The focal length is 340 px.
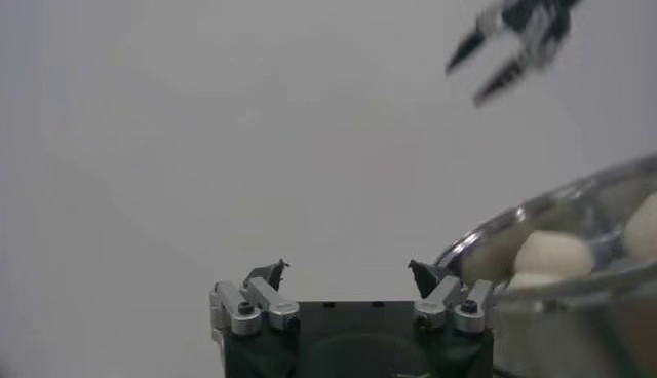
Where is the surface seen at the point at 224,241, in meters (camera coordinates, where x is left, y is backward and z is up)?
(0.207, -0.658, -0.100)

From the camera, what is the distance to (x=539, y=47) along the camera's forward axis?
342 mm

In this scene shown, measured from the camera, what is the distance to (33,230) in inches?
25.83

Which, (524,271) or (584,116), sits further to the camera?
(584,116)

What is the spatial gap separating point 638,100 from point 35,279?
1.238 meters

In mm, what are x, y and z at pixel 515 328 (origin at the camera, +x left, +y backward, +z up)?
(-117, -210, -86)

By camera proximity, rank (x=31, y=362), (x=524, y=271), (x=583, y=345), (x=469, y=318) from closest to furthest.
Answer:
(x=469, y=318), (x=583, y=345), (x=524, y=271), (x=31, y=362)

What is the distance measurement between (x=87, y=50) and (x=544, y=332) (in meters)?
0.842

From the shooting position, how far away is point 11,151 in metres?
0.658

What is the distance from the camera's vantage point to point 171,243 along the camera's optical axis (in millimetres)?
657

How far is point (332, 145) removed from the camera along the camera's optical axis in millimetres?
663

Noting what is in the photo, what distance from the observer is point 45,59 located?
25.91 inches

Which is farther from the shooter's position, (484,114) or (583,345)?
(484,114)

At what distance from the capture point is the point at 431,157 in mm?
661

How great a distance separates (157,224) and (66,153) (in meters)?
0.230

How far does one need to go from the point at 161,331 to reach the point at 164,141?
371mm

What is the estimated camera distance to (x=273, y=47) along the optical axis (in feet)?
2.181

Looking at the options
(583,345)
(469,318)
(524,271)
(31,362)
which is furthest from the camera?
(31,362)

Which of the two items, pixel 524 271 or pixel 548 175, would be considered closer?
pixel 524 271

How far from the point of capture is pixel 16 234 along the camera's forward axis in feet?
2.150

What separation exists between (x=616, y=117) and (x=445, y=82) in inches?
13.62

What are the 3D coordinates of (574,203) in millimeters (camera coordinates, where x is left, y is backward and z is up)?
(-284, -390, -16)
